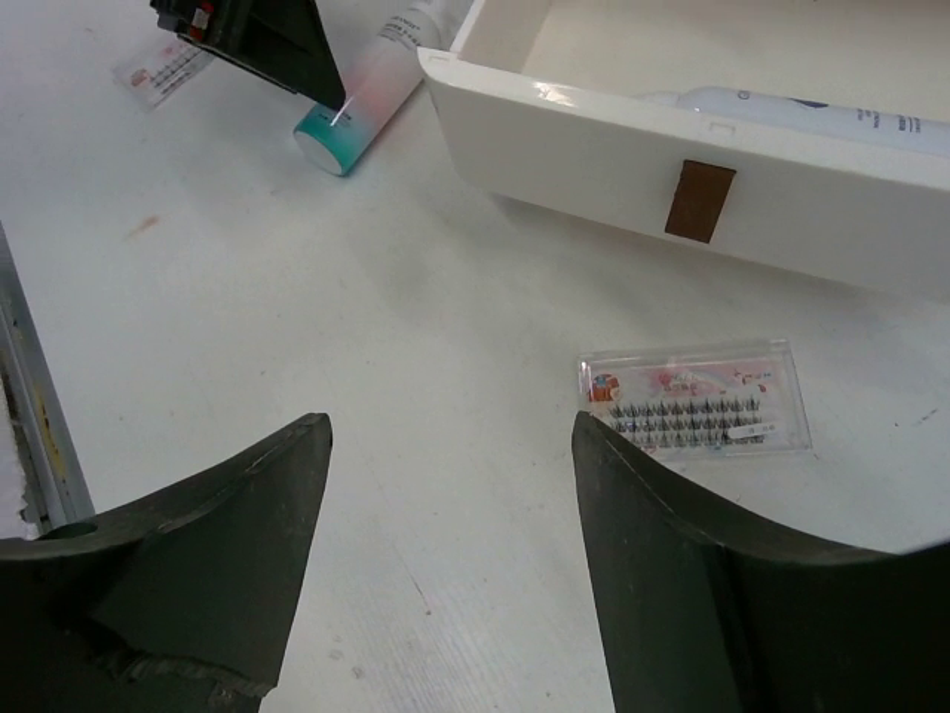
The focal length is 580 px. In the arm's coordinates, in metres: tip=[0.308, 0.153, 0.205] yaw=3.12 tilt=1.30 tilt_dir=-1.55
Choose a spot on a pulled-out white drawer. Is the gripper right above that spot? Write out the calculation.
Pulled-out white drawer: at (539, 82)
Where the gripper would land: (512, 529)
Gap right in the image ~ 0.028 m
Gap up in the image ~ 0.160 m
Image right, in the arm's axes = (cos(yaw), sin(yaw)) = (cos(3.12), sin(3.12)) = (-1.000, 0.022)
Image up, in the arm's axes = (-sin(yaw), cos(yaw)) = (-0.022, -1.000)
Move = gap right * image right + gap up * image up = 0.028 * (-1.000, 0.022) + 0.160 * (-0.022, -1.000) = (-0.032, -0.159) m
New position = tip + move = (0.308, 0.153) + (-0.032, -0.159) = (0.276, -0.006) m
Length of the move = sqrt((-0.032)**2 + (-0.159)**2) = 0.162 m
Lined up (within 0.02 m)? 0.162 >= 0.02, so no
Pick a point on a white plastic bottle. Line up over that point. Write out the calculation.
White plastic bottle: at (383, 75)
Where the gripper would land: (512, 529)
Gap right in the image ~ -0.081 m
Gap up in the image ~ 0.302 m
Image right, in the arm's axes = (cos(yaw), sin(yaw)) = (cos(3.12), sin(3.12)) = (-1.000, 0.022)
Image up, in the arm's axes = (-sin(yaw), cos(yaw)) = (-0.022, -1.000)
Move = gap right * image right + gap up * image up = -0.081 * (-1.000, 0.022) + 0.302 * (-0.022, -1.000) = (0.074, -0.304) m
New position = tip + move = (0.308, 0.153) + (0.074, -0.304) = (0.382, -0.151) m
Length of the move = sqrt(0.074**2 + (-0.304)**2) = 0.313 m
Already lined up (within 0.02 m)? 0.313 >= 0.02, so no
